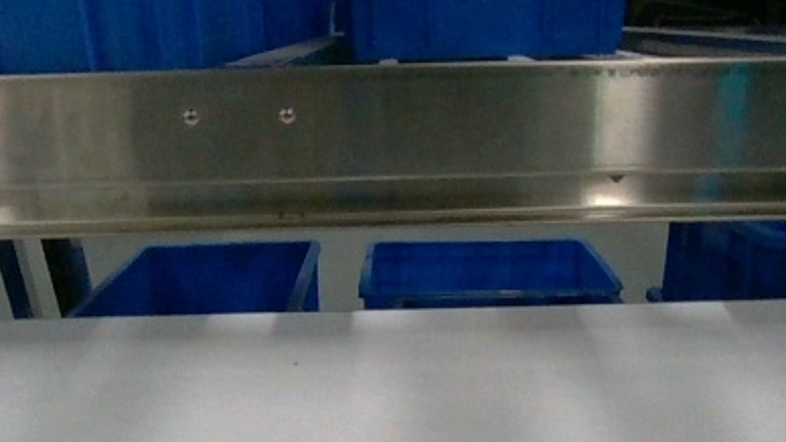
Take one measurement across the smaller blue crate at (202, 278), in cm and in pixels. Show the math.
Real span ~ 34.7 cm
Edge pixels: (105, 282), (317, 275)
Span in the image = sqrt((317 - 105)**2 + (282 - 275)**2) = 212 px
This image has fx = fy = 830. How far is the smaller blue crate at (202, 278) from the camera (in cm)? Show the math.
Distance = focal length * real span / span in the image = 830 * 34.7 / 212 = 135.9 cm
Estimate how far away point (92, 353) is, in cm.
55.2
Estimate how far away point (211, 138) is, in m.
0.49
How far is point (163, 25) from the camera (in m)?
0.52
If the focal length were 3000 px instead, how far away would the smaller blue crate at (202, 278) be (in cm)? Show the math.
Distance = focal length * real span / span in the image = 3000 * 34.7 / 212 = 491.0 cm
